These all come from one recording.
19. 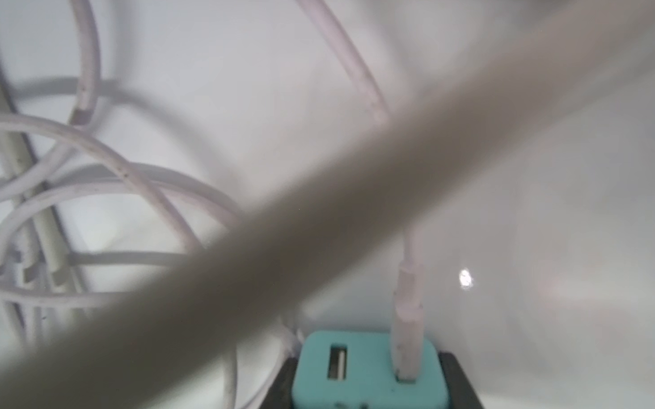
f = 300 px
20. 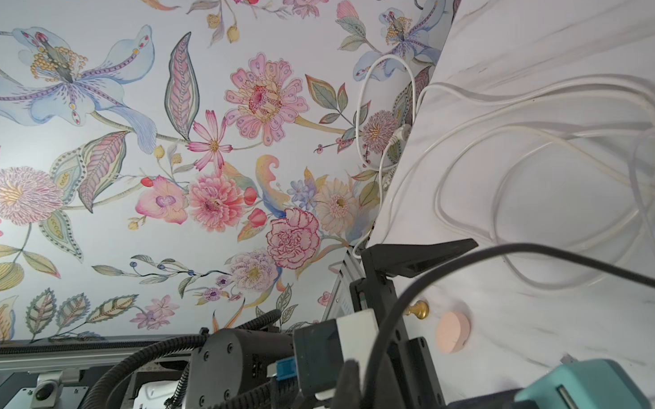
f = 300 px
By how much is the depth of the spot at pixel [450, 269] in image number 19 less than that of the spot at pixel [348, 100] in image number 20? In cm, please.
53.7 cm.

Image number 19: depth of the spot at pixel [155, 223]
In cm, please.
9.9 cm.

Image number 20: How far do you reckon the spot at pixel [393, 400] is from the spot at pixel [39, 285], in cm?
77.6 cm.

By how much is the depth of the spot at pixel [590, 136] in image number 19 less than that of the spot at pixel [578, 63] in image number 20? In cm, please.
25.2 cm.

